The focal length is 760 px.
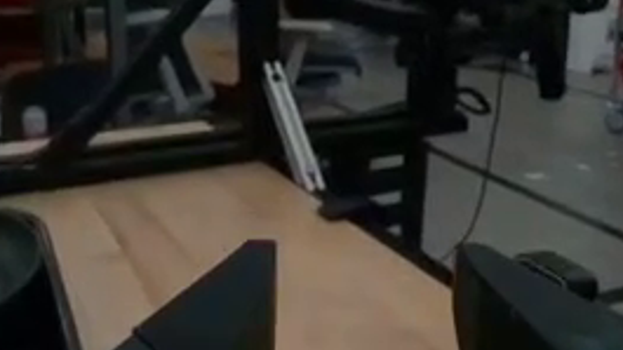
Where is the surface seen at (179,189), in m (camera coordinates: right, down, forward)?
(-0.127, 0.013, 0.734)

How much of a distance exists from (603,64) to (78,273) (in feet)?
12.335

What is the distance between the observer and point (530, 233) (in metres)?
2.525

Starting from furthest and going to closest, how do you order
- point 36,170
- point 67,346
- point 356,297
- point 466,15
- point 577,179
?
point 577,179 → point 466,15 → point 36,170 → point 356,297 → point 67,346

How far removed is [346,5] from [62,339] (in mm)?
688

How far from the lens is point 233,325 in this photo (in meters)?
0.077

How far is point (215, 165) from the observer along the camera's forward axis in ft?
2.664

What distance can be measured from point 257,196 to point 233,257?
629 millimetres

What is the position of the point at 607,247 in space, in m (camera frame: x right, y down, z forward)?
(0.950, 0.233, 2.448)

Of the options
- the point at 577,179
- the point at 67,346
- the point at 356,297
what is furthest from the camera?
the point at 577,179

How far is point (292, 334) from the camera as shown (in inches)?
19.10

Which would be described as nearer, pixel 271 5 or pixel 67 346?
pixel 67 346

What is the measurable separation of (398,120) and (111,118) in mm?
344

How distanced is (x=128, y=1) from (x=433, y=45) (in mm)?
1559

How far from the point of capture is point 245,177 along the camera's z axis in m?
0.777

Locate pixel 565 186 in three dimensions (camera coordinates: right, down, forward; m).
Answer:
(0.980, 0.044, 2.945)

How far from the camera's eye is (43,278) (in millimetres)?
500

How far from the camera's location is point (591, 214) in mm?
2690

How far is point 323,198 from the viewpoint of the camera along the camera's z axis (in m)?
0.722

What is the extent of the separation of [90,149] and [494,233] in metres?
1.922

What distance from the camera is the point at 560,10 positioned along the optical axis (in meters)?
0.777

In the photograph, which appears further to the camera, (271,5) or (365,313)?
(271,5)

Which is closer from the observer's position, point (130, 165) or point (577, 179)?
point (130, 165)
